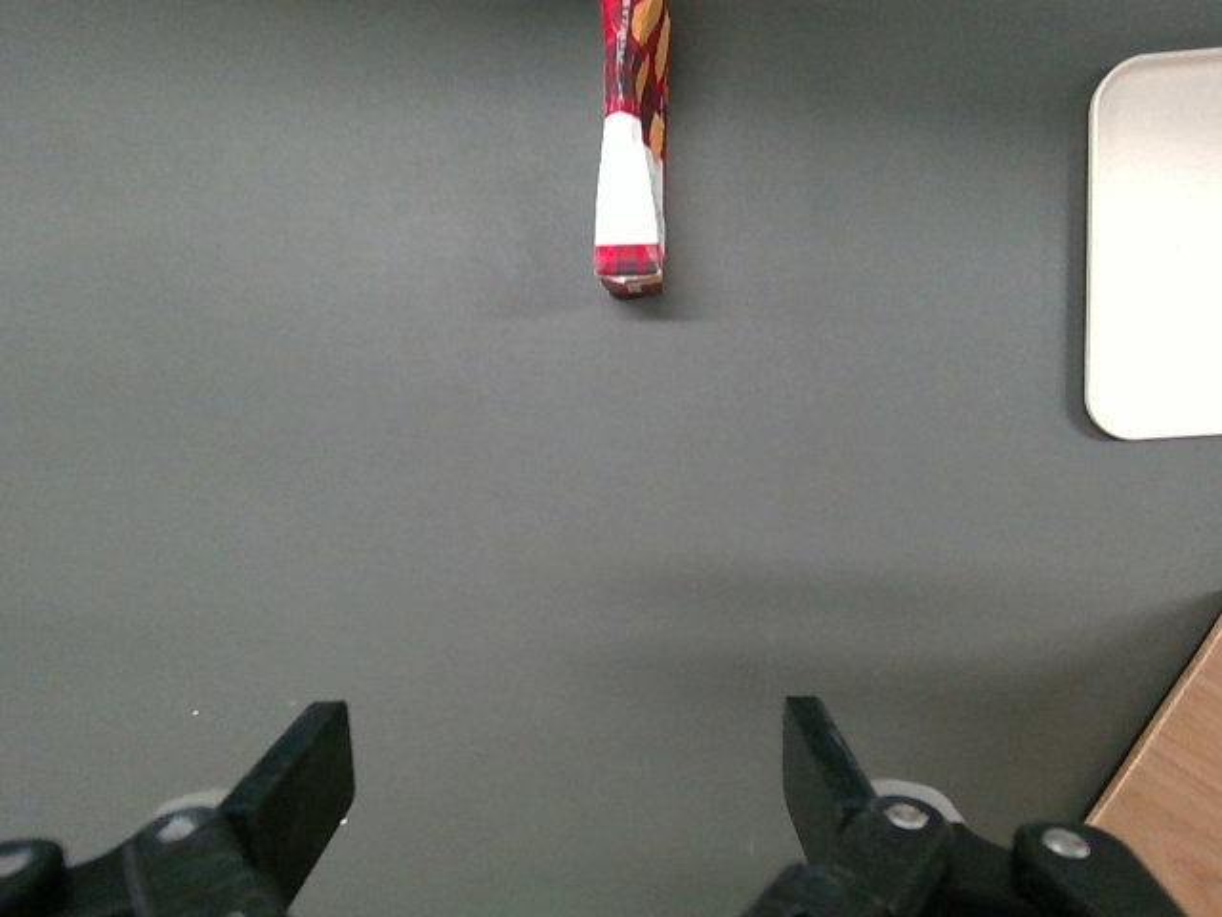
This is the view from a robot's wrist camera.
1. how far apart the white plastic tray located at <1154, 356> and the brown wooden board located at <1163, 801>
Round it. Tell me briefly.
Estimated: 13 in.
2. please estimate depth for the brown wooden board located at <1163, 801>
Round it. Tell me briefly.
That's 21 in.
